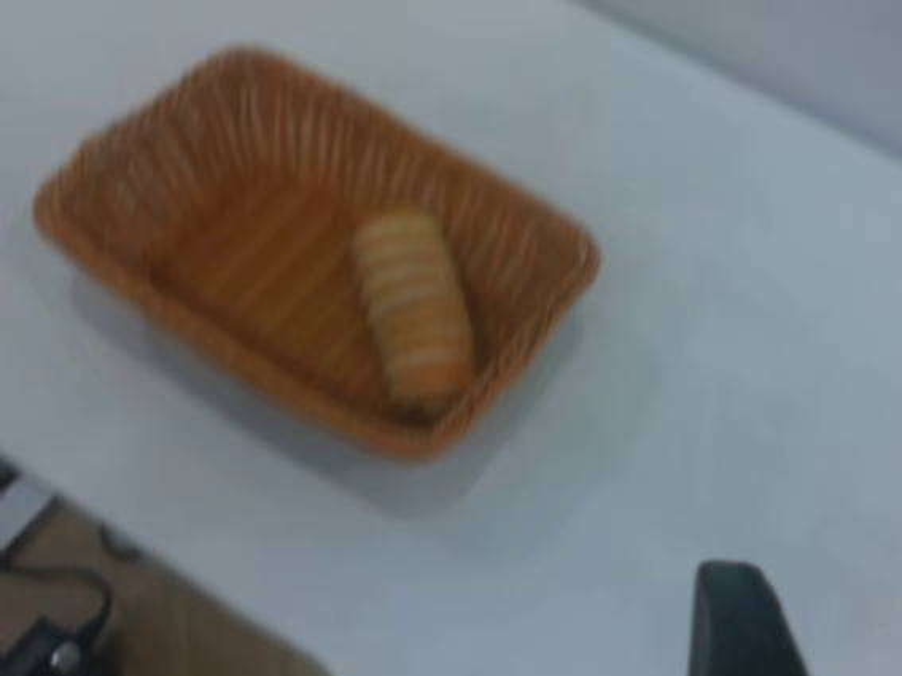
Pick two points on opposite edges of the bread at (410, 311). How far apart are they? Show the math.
Physical size ≈ 6.0 cm
Endpoints: (369, 323), (462, 297)
Size in the image = √((462 − 369)² + (323 − 297)²) = 97 px
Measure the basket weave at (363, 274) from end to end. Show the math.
Physical size ≈ 29.6 cm
Endpoints: (114, 125), (522, 370)
Size in the image = √((522 − 114)² + (370 − 125)²) = 476 px
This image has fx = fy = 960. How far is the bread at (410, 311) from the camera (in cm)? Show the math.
Distance from the camera = focal length × physical size / size in the image = 960 × 6.0 / 97 = 59.4 cm
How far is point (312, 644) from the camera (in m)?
0.543
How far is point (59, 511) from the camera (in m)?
1.460
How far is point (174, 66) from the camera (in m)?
0.742
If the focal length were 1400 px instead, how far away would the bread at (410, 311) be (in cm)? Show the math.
Distance from the camera = focal length × physical size / size in the image = 1400 × 6.0 / 97 = 86.6 cm
